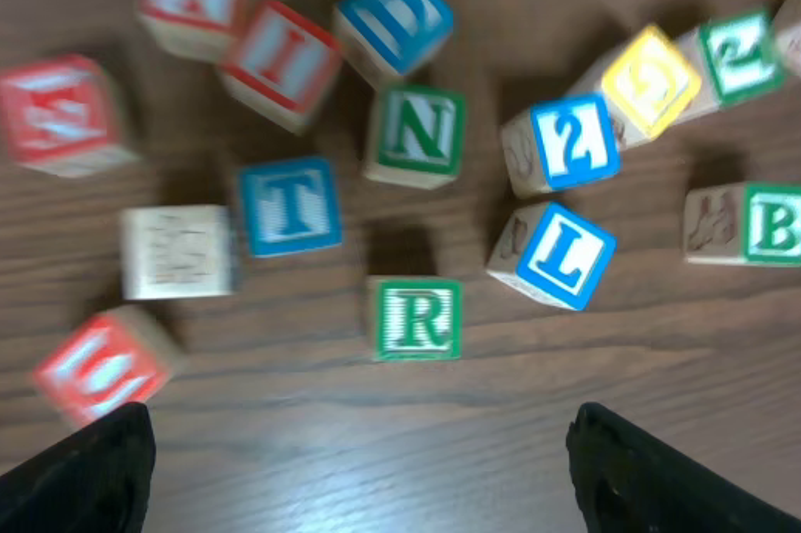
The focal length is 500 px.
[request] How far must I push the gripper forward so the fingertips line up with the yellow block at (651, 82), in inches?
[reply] The yellow block at (651, 82): 4.8 in.
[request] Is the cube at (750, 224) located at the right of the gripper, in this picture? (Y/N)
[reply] Y.
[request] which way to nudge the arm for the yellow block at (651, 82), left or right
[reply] Right.
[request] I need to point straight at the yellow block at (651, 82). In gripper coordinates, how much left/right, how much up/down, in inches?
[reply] Move 4.3 in to the right and 1.9 in up.
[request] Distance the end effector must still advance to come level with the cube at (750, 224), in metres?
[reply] 0.104 m or so.
